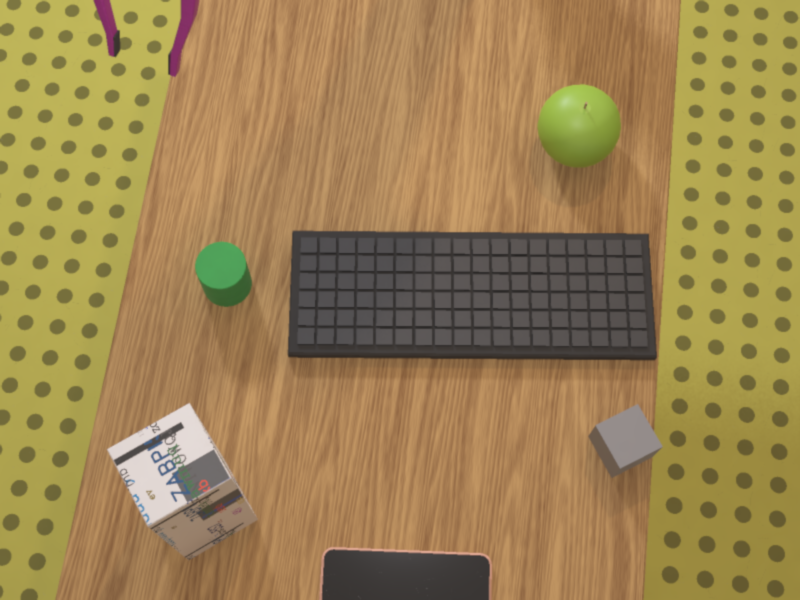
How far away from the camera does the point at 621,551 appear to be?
1123 millimetres

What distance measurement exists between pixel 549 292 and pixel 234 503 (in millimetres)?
379

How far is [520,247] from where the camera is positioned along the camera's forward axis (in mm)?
1205

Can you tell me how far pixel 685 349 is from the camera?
7.114 ft

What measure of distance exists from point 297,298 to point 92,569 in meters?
0.318

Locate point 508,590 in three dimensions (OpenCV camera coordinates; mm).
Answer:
(100, 266, 1111)

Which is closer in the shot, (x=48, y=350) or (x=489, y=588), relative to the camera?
(x=489, y=588)

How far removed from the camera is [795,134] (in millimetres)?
2313

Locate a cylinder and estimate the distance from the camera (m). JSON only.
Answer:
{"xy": [223, 274], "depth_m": 1.156}

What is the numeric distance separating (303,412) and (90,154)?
1.285m

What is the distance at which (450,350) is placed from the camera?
46.16 inches

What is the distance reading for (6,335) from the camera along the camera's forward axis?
2169 millimetres

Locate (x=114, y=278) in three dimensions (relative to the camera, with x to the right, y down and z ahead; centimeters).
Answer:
(-52.0, -3.9, 220.6)

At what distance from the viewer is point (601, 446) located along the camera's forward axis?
1.130 m

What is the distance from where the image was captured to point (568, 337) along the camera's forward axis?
1174 millimetres

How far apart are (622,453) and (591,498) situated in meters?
0.061

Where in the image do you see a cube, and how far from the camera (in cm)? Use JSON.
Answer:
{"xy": [624, 441], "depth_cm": 111.2}

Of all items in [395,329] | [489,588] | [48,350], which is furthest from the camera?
[48,350]

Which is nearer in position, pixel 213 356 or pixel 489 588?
pixel 489 588
